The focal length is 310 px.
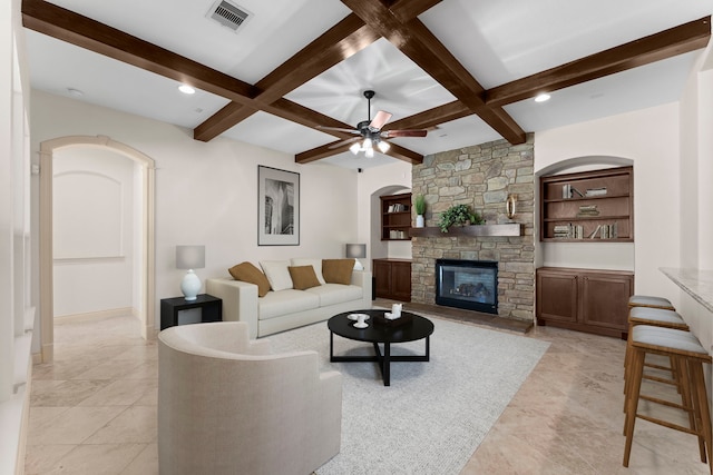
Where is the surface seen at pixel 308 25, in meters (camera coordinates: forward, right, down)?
(2.29, -0.36, -1.56)

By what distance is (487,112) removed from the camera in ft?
11.6

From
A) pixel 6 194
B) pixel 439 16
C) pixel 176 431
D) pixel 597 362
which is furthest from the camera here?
pixel 597 362

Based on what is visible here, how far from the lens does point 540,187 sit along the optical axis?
4875 mm

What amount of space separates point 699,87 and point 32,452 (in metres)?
5.63

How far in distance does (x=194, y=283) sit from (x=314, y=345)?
1.72 m

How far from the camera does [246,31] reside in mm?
2359

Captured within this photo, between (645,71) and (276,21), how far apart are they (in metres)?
3.34

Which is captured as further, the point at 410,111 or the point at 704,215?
the point at 410,111

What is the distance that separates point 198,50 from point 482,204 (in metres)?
4.37

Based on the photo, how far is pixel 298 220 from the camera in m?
5.79

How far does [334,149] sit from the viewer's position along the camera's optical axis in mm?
4891

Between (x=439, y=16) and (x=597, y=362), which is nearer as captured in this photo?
(x=439, y=16)

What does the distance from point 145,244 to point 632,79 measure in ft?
19.0

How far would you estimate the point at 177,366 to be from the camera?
4.61 feet

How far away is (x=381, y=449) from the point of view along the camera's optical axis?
190 cm

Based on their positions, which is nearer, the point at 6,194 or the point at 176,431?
the point at 6,194

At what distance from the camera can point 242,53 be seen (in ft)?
8.68

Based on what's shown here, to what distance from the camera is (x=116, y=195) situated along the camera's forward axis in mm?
5074

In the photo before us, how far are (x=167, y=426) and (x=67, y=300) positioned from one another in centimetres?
461

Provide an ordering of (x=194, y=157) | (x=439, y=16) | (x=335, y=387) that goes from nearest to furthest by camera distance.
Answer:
(x=335, y=387) → (x=439, y=16) → (x=194, y=157)

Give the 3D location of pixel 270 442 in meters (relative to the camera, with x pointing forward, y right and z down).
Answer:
(1.49, -0.41, 0.98)

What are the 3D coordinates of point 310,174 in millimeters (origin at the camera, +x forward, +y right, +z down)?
(6012, -891, -1224)
